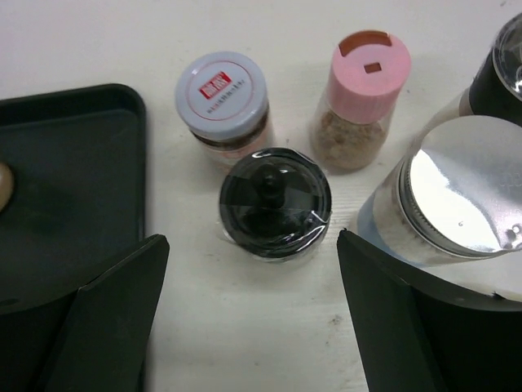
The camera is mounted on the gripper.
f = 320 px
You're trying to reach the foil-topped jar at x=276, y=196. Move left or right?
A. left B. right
B. right
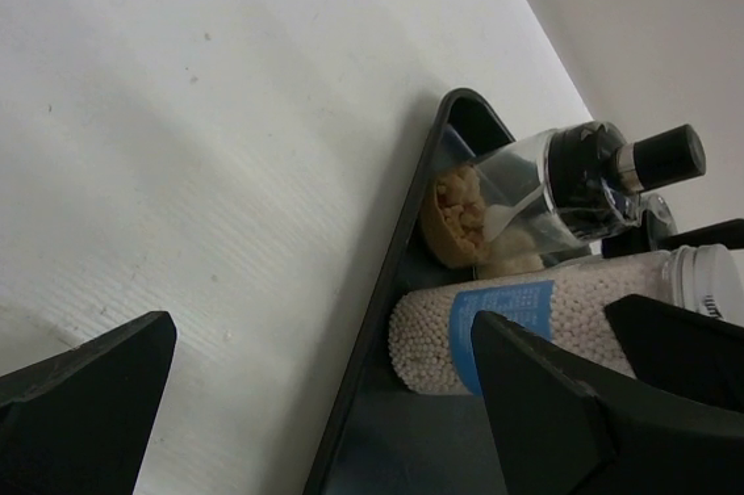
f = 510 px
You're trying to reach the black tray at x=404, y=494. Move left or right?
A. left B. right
B. right
